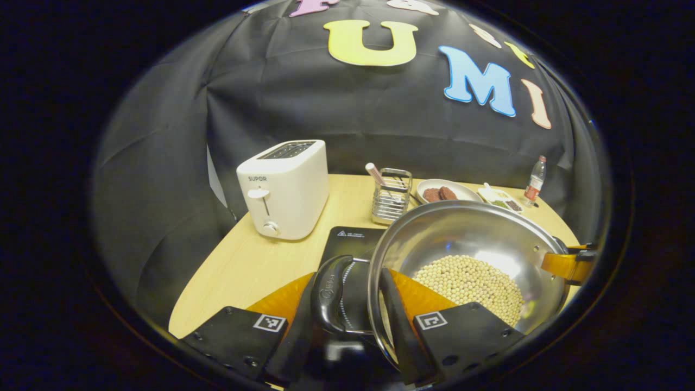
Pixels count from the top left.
With the surface at (420,260) set to zero depth, the surface at (417,150) sits at 0.37m.
Measured from the camera, the surface at (490,200) is 0.44m away.
The front-to-back separation from the surface at (316,317) back to the surface at (477,152) is 0.45m.
From where the picture was taken, the surface at (328,239) is about 0.29m away.
The camera depth at the surface at (450,222) is 0.22m.
